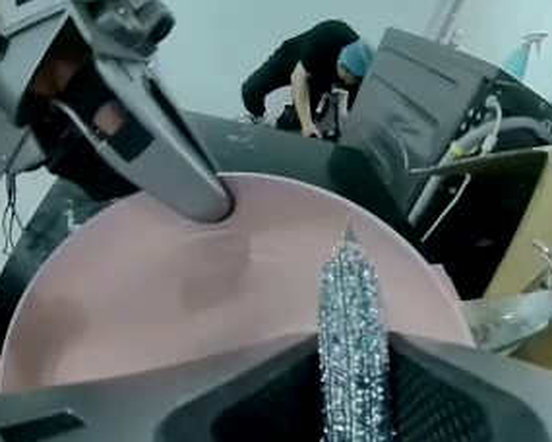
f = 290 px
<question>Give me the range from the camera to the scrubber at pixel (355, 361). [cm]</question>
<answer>8.5 centimetres.</answer>
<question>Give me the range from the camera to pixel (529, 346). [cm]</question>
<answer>22.8 centimetres.</answer>
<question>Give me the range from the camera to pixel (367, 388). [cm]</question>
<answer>8.2 centimetres.</answer>
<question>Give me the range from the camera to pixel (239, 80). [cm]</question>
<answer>204.3 centimetres.</answer>
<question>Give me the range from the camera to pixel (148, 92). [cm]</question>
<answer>15.4 centimetres.</answer>
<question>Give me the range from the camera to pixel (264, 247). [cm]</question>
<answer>18.8 centimetres.</answer>
